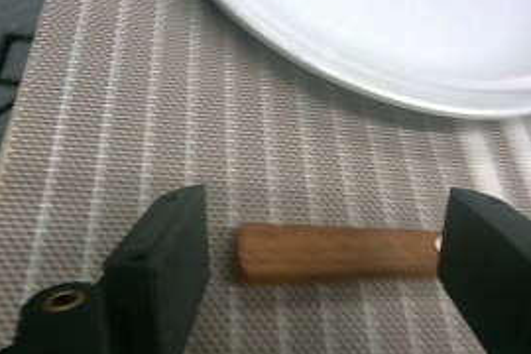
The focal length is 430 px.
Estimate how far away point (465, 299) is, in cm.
9.1
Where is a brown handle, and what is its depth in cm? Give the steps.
Pixel: (288, 254)
Edge pixels: (339, 227), (339, 280)
Span in the image = 280 - 227 = 53 px
Physical span ~ 1.6 cm
Distance from the camera = focal length * physical span / span in the image = 430 * 1.6 / 53 = 13.0 cm
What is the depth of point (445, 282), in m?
0.10
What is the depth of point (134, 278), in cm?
6.7
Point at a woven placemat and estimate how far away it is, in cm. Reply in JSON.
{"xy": [164, 107], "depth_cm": 14.0}
